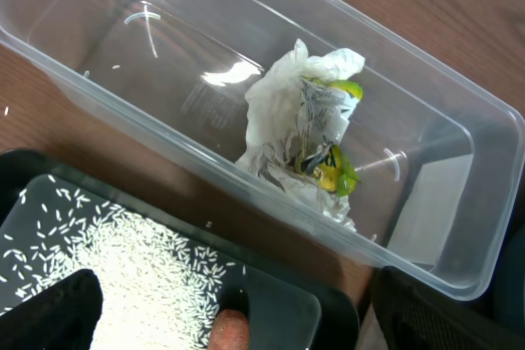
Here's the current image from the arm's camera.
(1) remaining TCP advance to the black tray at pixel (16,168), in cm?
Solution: 13.0cm.
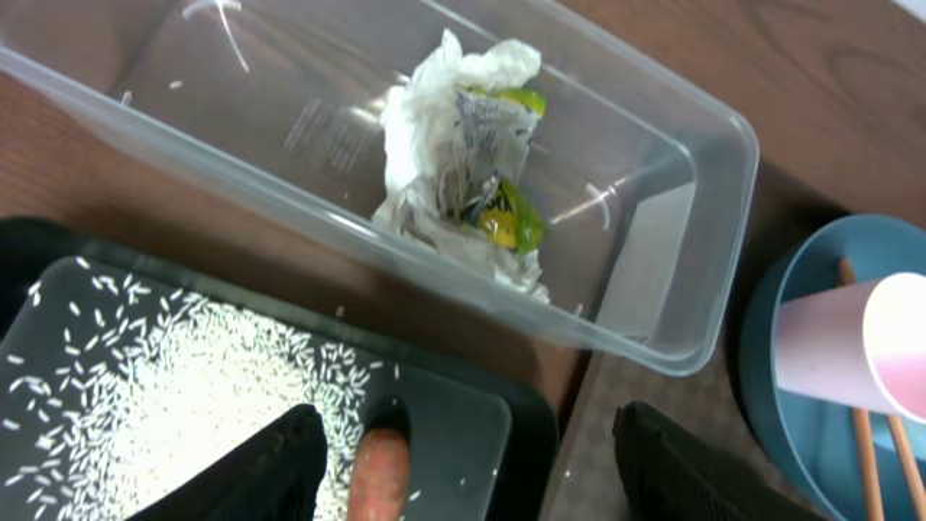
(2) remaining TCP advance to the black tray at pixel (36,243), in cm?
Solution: 11.9cm.
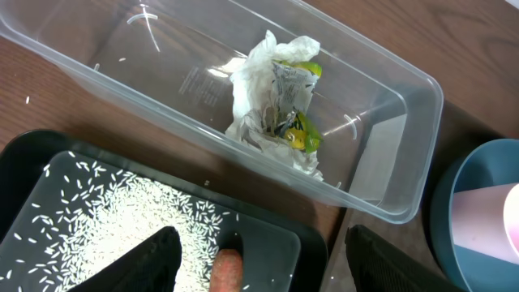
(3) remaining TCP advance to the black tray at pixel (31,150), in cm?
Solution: 11.7cm.
